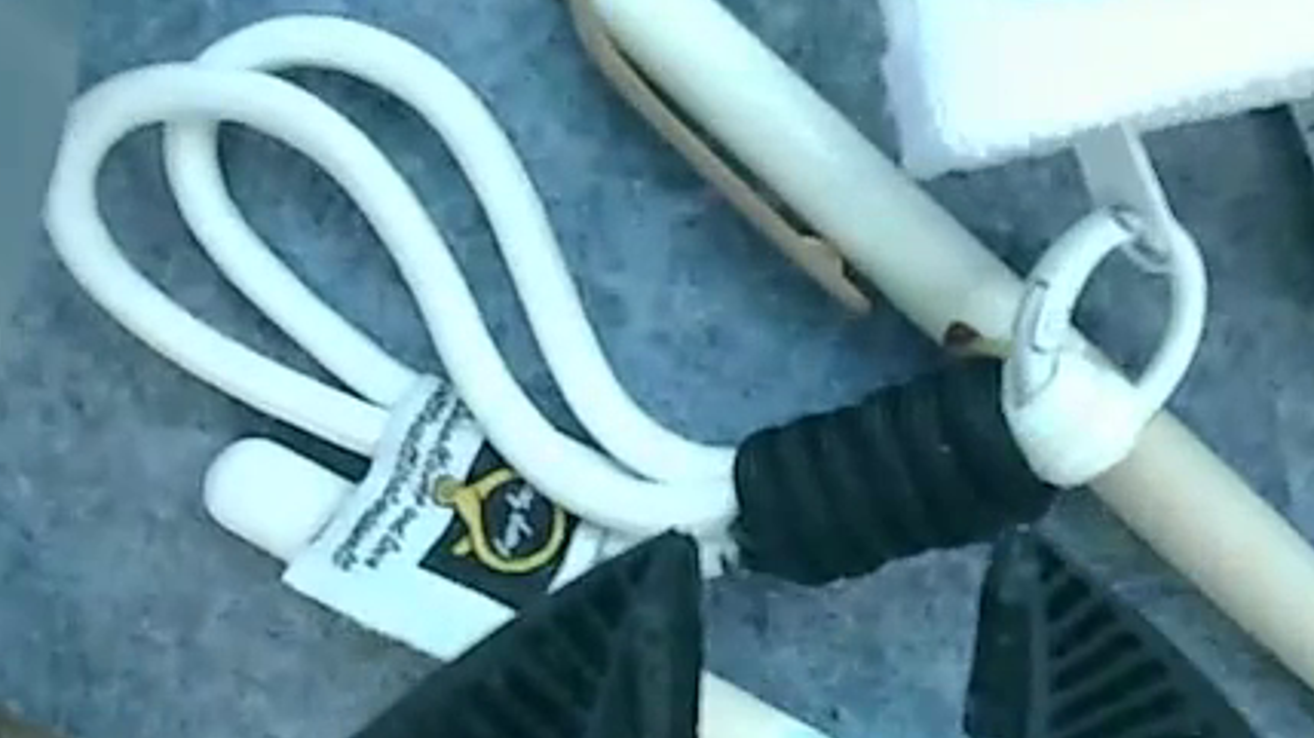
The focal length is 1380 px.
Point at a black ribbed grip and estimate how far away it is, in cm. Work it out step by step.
Position in the image: (892, 476)
Opposite edges: (855, 405), (907, 552)
Size in the image = √((907 − 855)² + (552 − 405)²) = 156 px
Physical size ≈ 1.7 cm
Distance from the camera = focal length × physical size ÷ size in the image = 1380 × 1.7 ÷ 156 = 15.0 cm
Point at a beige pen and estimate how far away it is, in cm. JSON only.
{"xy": [647, 16], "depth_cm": 14.8}
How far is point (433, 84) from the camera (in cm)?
15.4
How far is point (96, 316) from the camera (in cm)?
17.1
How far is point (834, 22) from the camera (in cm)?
14.7
